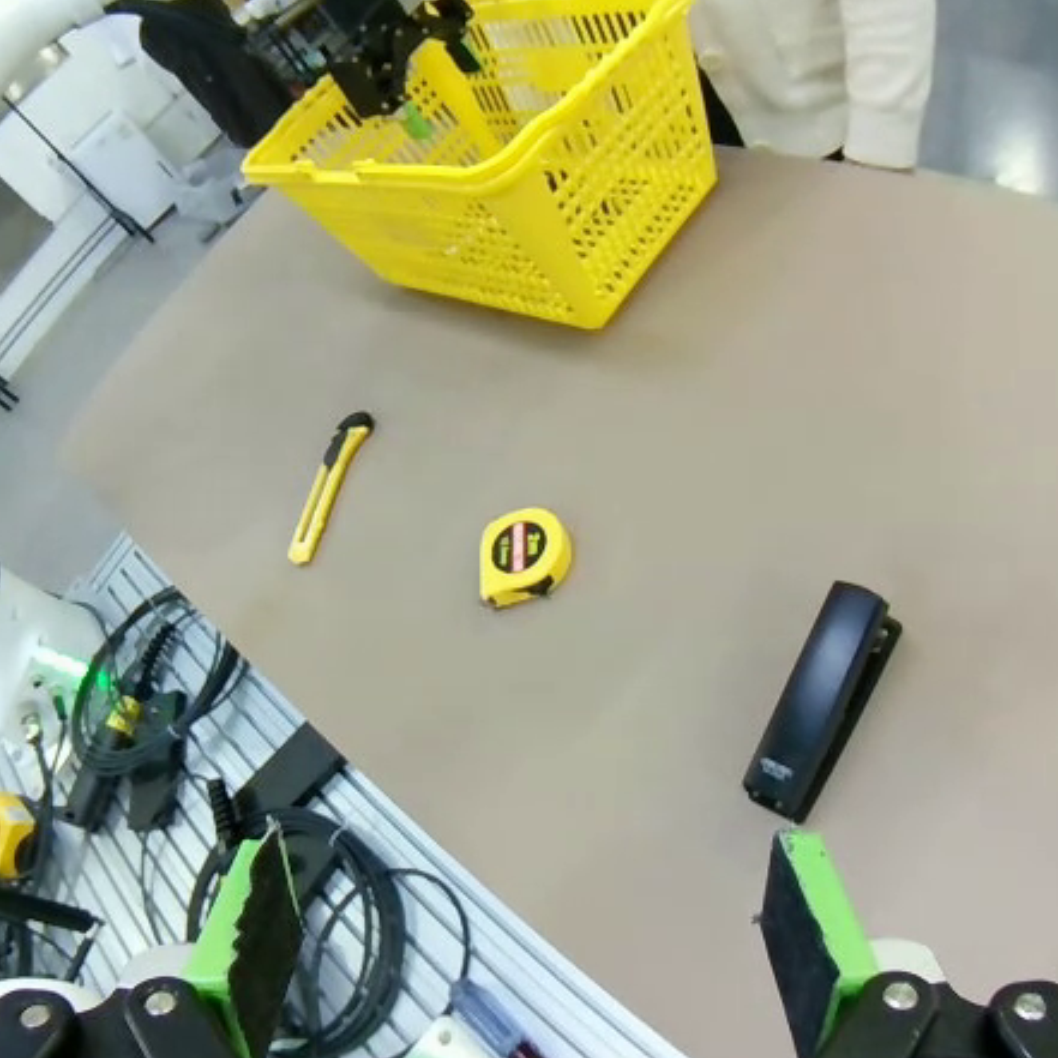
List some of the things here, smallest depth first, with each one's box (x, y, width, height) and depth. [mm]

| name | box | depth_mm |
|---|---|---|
| black stapler | [744, 581, 158, 242] | 391 |
| yellow tape measure | [480, 509, 93, 100] | 546 |
| yellow utility knife | [288, 410, 86, 156] | 708 |

